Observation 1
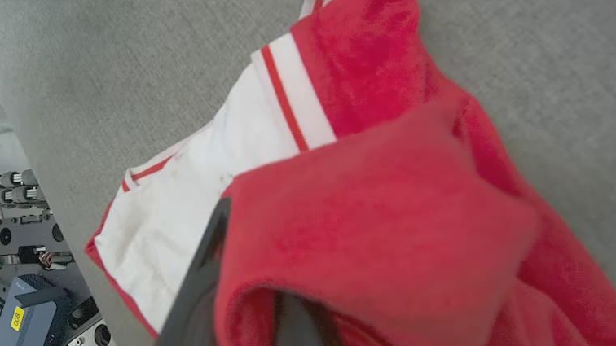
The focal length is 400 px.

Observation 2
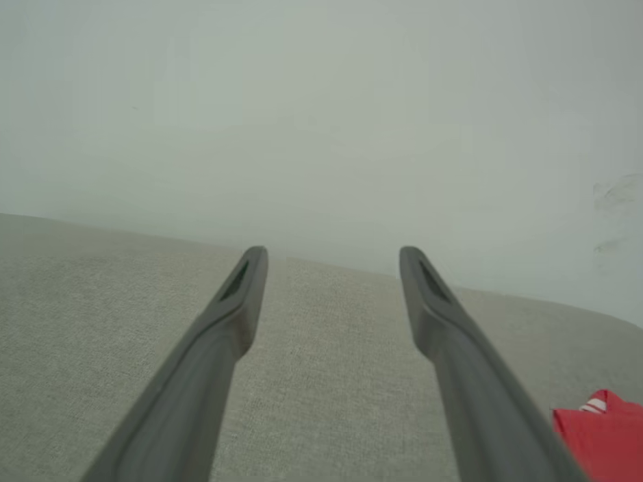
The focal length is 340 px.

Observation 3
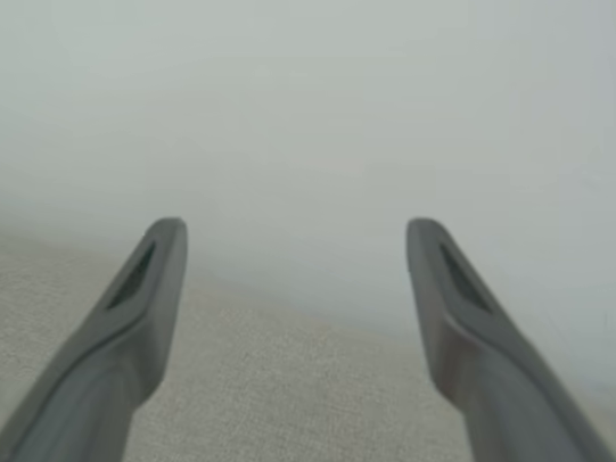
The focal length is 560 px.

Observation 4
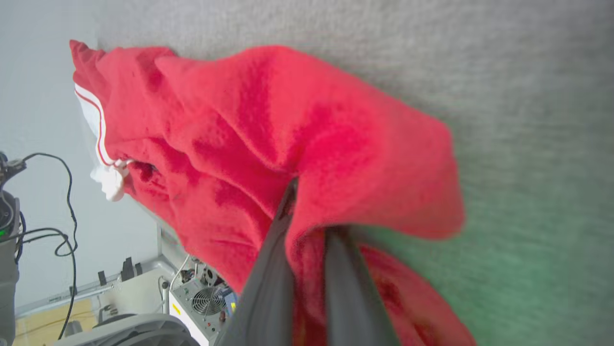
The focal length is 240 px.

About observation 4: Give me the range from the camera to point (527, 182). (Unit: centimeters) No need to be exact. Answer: In camera coordinates, point (527, 182) has a depth of 7 cm.
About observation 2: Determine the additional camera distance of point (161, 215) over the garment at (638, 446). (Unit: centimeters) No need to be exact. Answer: Behind the garment at (638, 446), at a greater camera distance, sits point (161, 215), by 50 cm.
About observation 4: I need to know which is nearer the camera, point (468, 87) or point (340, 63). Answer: The nearer to the camera, of point (468, 87) and point (340, 63), is point (468, 87).
